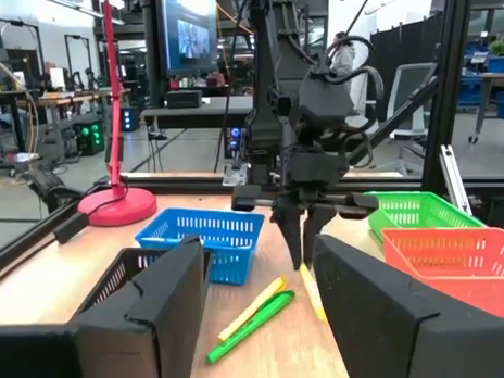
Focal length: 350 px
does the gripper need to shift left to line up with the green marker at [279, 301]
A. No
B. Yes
A. No
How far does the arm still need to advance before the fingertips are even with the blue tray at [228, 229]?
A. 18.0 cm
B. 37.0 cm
B. 37.0 cm
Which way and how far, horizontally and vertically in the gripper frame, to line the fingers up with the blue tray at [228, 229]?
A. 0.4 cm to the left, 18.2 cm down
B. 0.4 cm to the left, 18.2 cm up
A. 0.4 cm to the left, 18.2 cm down
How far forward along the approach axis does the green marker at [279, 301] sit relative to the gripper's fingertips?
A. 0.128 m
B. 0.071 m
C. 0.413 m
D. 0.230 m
D. 0.230 m
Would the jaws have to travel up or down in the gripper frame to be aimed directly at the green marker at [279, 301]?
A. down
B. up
A. down
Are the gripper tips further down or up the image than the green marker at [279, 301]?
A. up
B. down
A. up
